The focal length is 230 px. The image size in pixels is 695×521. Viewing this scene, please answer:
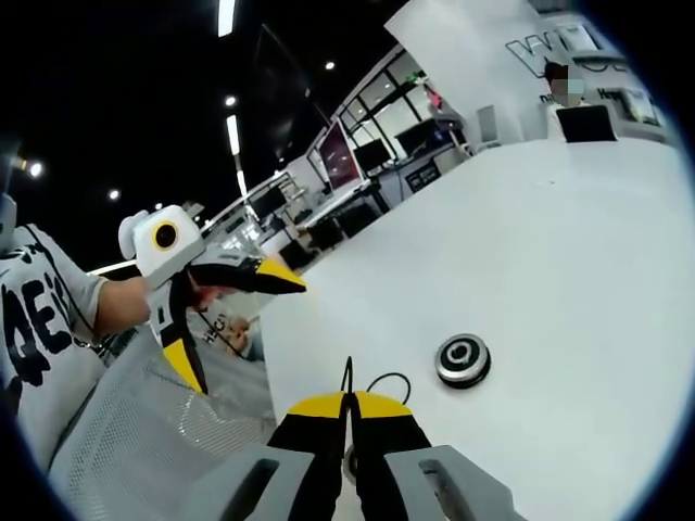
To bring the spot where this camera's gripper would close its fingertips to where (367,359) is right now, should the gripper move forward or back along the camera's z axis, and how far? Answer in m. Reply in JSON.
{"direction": "forward", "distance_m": 0.101}

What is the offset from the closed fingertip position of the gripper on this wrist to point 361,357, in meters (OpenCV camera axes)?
(0.009, 0.024, 0.109)

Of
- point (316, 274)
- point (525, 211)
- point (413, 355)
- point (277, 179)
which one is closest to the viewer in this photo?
point (413, 355)

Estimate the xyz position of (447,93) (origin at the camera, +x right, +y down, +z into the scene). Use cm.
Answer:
(99.4, -184.9, 160.1)

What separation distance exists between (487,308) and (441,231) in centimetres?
22.4

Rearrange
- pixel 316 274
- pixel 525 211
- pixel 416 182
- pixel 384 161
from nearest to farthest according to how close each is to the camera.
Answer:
pixel 525 211, pixel 316 274, pixel 416 182, pixel 384 161

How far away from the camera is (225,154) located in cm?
292.3

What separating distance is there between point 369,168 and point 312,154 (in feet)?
9.191

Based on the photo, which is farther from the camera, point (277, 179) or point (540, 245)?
point (277, 179)

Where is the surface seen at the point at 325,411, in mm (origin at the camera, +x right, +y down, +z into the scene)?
(-9, 53, 79)

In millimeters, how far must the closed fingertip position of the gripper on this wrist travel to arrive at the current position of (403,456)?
77

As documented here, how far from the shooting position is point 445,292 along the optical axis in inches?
9.68

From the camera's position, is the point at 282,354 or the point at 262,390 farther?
the point at 282,354

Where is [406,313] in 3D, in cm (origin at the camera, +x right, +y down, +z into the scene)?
(6.6, 4.1, 25.6)

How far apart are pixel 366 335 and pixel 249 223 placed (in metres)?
4.410

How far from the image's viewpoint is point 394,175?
1864 mm

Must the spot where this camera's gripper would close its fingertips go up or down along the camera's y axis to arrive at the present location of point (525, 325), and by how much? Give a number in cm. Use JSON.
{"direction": "up", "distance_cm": 2.2}

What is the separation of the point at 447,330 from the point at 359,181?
1.964 ft

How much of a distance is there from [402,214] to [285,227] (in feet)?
10.651

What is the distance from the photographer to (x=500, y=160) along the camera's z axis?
583 millimetres

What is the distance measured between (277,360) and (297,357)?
4.3 centimetres

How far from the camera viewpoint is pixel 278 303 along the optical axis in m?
0.530

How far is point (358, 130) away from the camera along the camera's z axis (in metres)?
3.569

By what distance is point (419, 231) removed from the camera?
432mm

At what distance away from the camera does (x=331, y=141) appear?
731mm

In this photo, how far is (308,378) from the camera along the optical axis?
248 mm

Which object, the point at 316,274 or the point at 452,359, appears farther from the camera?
the point at 316,274
